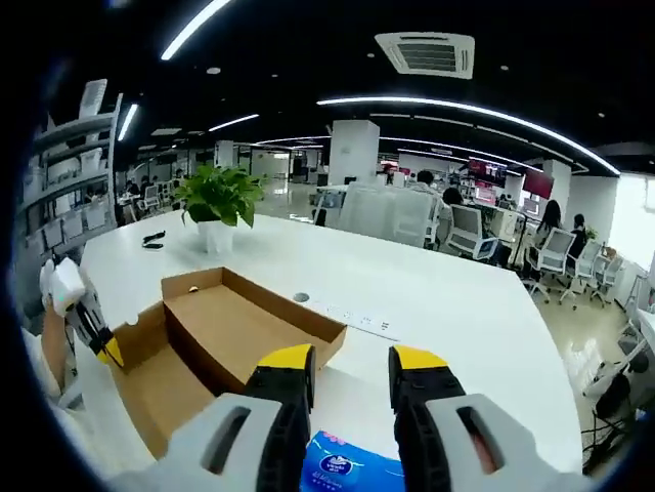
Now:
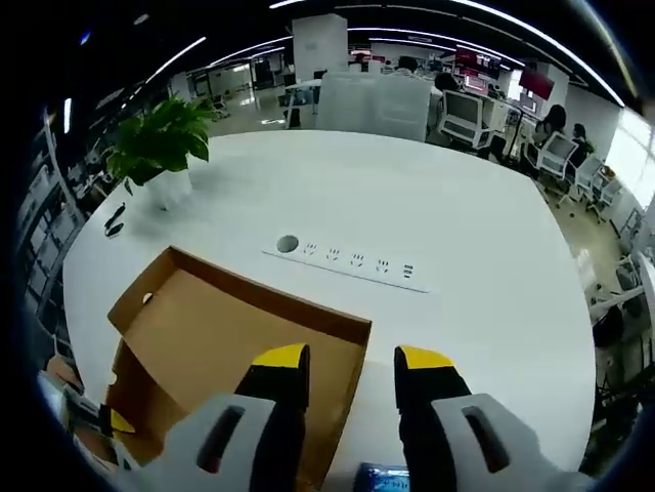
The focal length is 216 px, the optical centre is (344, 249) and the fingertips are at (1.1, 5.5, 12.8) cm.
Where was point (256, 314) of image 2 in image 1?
[278, 322]
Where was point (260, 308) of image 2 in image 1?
[282, 318]
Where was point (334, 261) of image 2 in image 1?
[332, 313]
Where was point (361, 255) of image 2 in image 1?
[352, 312]
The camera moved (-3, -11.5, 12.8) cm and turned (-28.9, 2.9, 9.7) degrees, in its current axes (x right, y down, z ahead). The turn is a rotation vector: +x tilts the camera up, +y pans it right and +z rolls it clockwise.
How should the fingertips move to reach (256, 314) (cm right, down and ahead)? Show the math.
In image 1: (278, 322)
Lens distortion: small
Without the rotation = (278, 322) rotated by (28.9, -2.9, -9.7) degrees = (273, 221)
Shift in y = 221 − 314 = -93 px
Pixels from centre = 221 − 249 = -28 px
Depth = (focal length × move down − pixels from centre × move ahead) / shift = (216 × (-11.5) − (-28) × 12.8) / (-93) = (-2484 − (-358.4)) / (-93) = -2125.6 / (-93) = 22.9 cm
Right of the camera ≈ -10.2 cm
Down from the camera ≈ 7.5 cm
Offset = (right, down, depth) − fingertips = (-10.2, 7.5, 22.9) − (1.1, 5.5, 12.8) = (-11.3, 2.0, 10.1) cm
Between the fingers? no
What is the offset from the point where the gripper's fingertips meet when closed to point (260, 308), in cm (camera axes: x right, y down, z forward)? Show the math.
In image 1: (282, 318)
Lens distortion: small
Without the rotation = (282, 318) rotated by (28.9, -2.9, -9.7) degrees = (276, 217)
Shift in y = 217 − 308 = -91 px
Pixels from centre = 217 − 249 = -32 px
Depth = (focal length × move down − pixels from centre × move ahead) / shift = (216 × (-11.5) − (-32) × 12.8) / (-91) = (-2484 − (-409.6)) / (-91) = -2074.4 / (-91) = 22.8 cm
Right of the camera ≈ -9.6 cm
Down from the camera ≈ 6.7 cm
Offset = (right, down, depth) − fingertips = (-9.6, 6.7, 22.8) − (1.1, 5.5, 12.8) = (-10.7, 1.2, 10.0) cm
Between the fingers? no
